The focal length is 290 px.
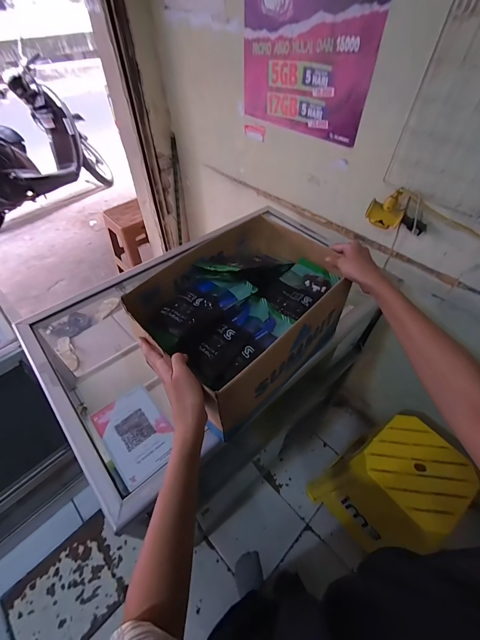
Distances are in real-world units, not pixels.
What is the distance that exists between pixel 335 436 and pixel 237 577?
0.646 meters

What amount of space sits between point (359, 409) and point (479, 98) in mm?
1205

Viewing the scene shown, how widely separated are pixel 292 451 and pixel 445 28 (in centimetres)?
130.8

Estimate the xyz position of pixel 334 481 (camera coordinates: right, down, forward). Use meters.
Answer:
(0.316, 0.542, 0.985)

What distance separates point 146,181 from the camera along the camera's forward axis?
1321 mm

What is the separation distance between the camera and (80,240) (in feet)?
7.502

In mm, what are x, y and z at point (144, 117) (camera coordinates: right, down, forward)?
(-373, -785, 1139)

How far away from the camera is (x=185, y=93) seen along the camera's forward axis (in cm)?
105.3

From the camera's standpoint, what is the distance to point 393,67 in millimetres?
588

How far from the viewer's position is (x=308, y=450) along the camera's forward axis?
50.21 inches

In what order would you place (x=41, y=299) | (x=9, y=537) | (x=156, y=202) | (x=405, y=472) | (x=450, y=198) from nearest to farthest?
1. (x=450, y=198)
2. (x=405, y=472)
3. (x=9, y=537)
4. (x=156, y=202)
5. (x=41, y=299)

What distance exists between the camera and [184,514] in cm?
31.5

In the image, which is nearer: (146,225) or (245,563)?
(245,563)

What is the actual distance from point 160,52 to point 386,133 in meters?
0.911

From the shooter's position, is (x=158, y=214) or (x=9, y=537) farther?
(x=158, y=214)

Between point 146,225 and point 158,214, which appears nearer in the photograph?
point 158,214

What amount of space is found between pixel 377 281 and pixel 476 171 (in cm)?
39.5

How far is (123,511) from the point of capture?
424 mm

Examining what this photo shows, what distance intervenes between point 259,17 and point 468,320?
3.115 ft

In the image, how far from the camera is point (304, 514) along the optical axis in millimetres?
1119

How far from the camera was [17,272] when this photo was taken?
207.0 cm

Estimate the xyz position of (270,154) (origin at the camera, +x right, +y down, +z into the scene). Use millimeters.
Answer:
(96, -525, 933)

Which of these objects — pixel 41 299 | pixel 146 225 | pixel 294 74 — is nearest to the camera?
pixel 294 74
